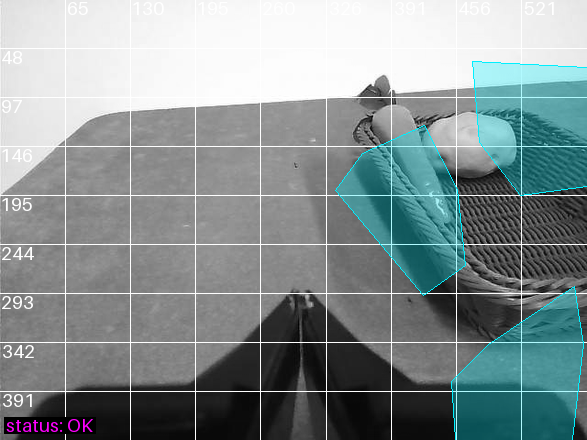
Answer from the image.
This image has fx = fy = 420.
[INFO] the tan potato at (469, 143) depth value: 395 mm.
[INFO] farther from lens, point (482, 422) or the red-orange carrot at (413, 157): The red-orange carrot at (413, 157).
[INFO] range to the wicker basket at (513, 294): 211 mm.
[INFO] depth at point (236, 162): 513 mm.
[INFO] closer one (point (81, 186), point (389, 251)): Point (389, 251).
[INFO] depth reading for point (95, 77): 684 mm.
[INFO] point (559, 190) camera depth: 378 mm.
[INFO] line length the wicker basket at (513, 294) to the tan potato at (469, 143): 221 mm.
